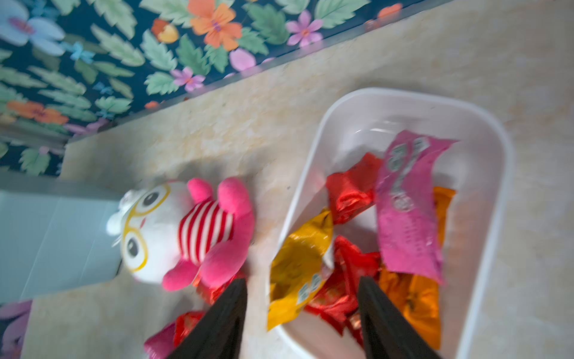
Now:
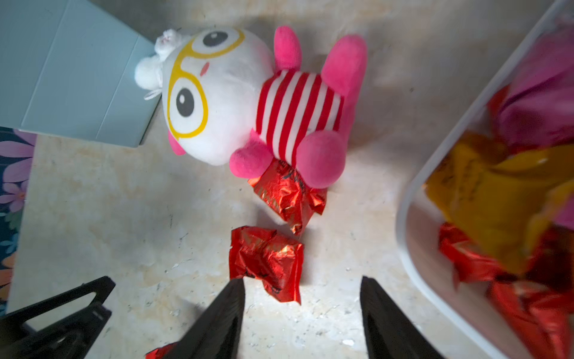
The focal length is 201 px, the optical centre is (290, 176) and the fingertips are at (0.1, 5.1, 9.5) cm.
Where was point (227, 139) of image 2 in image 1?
[163, 264]
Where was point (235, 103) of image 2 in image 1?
[163, 240]
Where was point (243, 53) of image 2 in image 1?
[168, 204]
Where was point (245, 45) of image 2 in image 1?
[170, 197]
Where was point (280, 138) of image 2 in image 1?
[195, 254]
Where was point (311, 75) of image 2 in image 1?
[214, 204]
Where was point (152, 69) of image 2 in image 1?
[117, 221]
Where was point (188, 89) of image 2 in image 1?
[134, 238]
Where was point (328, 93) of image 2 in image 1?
[223, 214]
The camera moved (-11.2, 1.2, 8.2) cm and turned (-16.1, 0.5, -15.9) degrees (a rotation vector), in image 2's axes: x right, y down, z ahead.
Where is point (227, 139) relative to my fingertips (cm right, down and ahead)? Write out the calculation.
Same point in image 1: (163, 264)
Lens distortion: small
With the camera's turn undone = (163, 264) rotated by (16.1, -0.5, 15.9) degrees = (157, 168)
Disparity in x = 157 − 227 = -70 px
Pixels from centre = 157 − 290 = -133 px
Depth = (focal length × move right − pixels from centre × move ahead) ÷ disparity = (201 × (-11.2) − (-133) × 8.2) ÷ (-70) = (-2251.2 − (-1090.6)) ÷ (-70) = -1160.6 ÷ (-70) = 16.6 cm
Right of the camera ≈ -5.3 cm
Down from the camera ≈ -2.9 cm
Offset = (right, down, depth) − fingertips = (-5.3, -2.9, 16.6) − (0.1, 5.1, 9.5) = (-5.4, -8.0, 7.1) cm
Between the fingers? no
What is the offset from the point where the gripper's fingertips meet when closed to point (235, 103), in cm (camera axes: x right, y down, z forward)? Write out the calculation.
Same point in image 1: (163, 240)
Lens distortion: small
With the camera's turn undone = (163, 240) rotated by (16.1, -0.5, 15.9) degrees = (159, 146)
Disparity in x = 159 − 235 = -76 px
Pixels from centre = 159 − 290 = -131 px
Depth = (focal length × move right − pixels from centre × move ahead) ÷ disparity = (201 × (-11.2) − (-131) × 8.2) ÷ (-76) = (-2251.2 − (-1074.2)) ÷ (-76) = -1177 ÷ (-76) = 15.5 cm
Right of the camera ≈ -4.3 cm
Down from the camera ≈ -5.3 cm
Offset = (right, down, depth) − fingertips = (-4.3, -5.3, 15.5) − (0.1, 5.1, 9.5) = (-4.4, -10.4, 6.0) cm
Between the fingers? no
